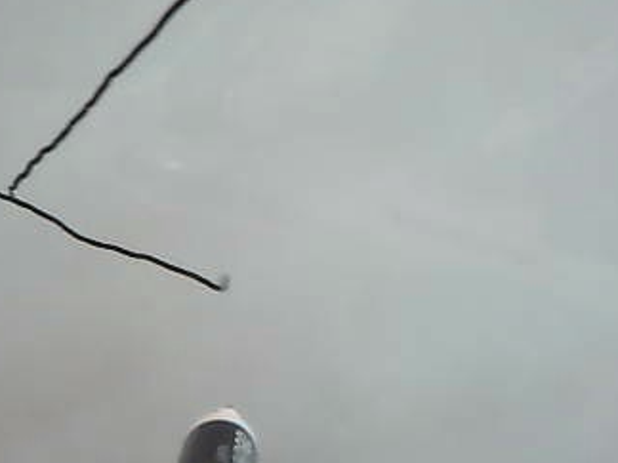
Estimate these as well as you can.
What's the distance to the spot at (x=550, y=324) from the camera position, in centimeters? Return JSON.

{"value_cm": 24.9}

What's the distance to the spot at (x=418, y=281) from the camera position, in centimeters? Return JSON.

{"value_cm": 26.5}

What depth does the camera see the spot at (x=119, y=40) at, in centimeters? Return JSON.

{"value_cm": 28.8}

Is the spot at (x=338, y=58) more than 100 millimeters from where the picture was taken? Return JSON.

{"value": true}

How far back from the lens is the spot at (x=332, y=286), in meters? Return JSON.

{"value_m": 0.280}

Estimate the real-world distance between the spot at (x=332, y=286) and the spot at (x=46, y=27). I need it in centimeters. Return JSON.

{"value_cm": 13.5}

